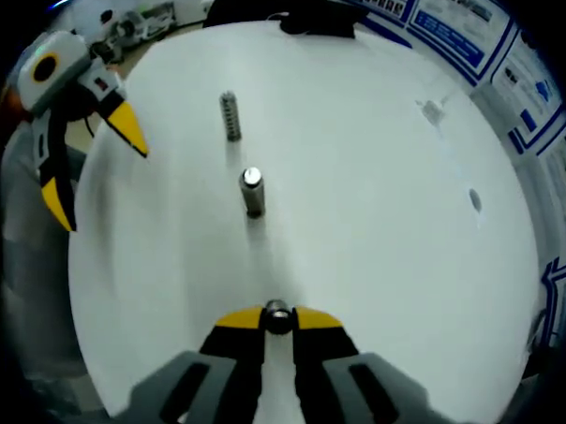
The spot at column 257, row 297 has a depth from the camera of fourteen centimetres.
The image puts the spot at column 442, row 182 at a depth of twenty centimetres.
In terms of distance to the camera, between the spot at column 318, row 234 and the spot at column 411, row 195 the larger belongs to the spot at column 411, row 195.
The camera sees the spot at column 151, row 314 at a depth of twelve centimetres.
